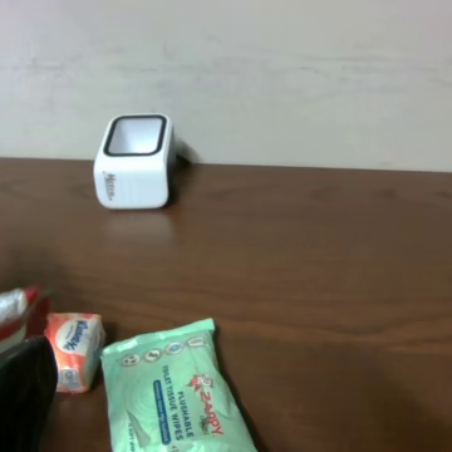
(1) quick check: the white barcode scanner left or right of the tool tip
Solution: left
(2) Along the approach axis only, how far from the fingertips to the white barcode scanner (m)? Just the number.
Solution: 0.390
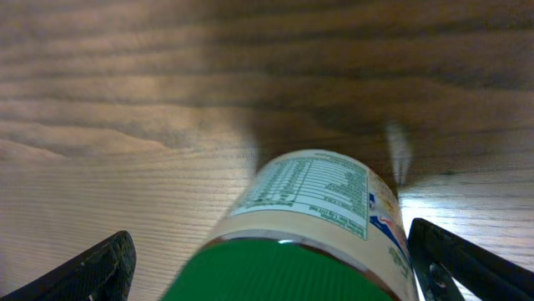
(3) quick check: the green-lidded jar left or right of the tool tip
Solution: right
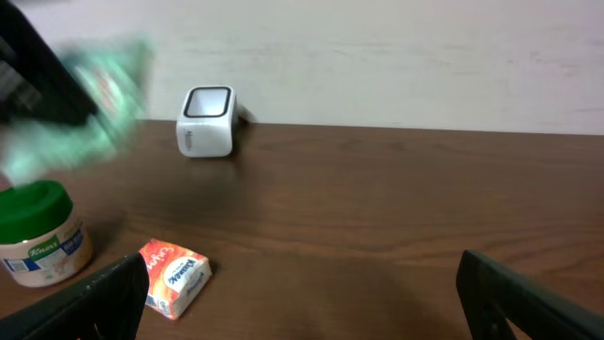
(4) quick check: the green-lidded jar left or right of the tool tip
Solution: left
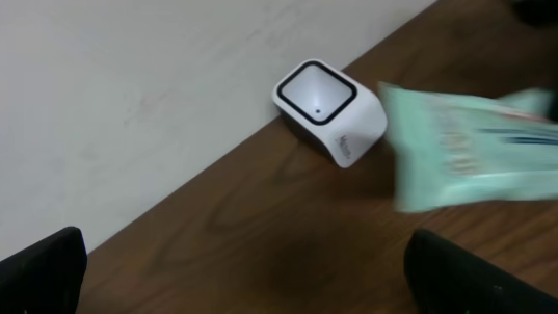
(5) quick check: the white barcode scanner left or right of the tool tip
Solution: right
